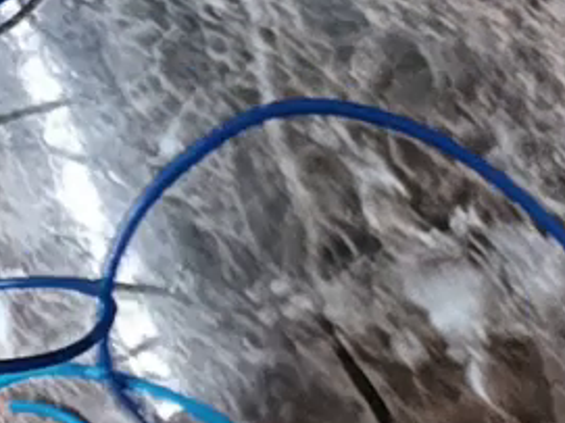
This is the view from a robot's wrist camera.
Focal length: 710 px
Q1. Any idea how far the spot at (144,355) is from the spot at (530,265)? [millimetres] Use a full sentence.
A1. The actual distance between the spot at (144,355) and the spot at (530,265) is close to 63 millimeters.

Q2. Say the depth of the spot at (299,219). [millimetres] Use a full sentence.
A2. Judging by eye, the spot at (299,219) is 110 millimeters from the camera.

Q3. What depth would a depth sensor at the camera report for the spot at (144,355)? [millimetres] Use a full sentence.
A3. The spot at (144,355) has a depth from the camera of 116 millimeters.

